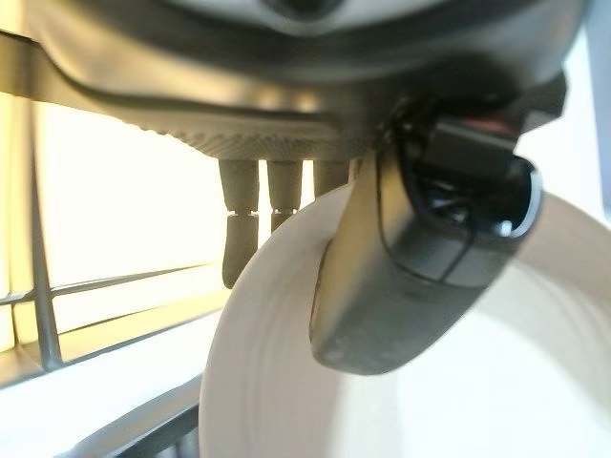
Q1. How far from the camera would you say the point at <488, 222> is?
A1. 1.9 inches.

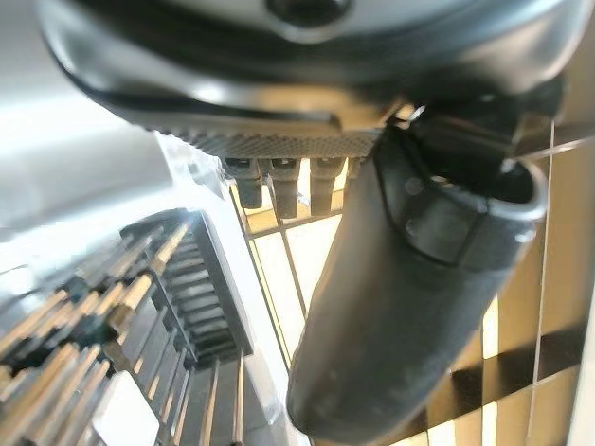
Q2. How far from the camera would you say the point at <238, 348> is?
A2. 15.2 inches.

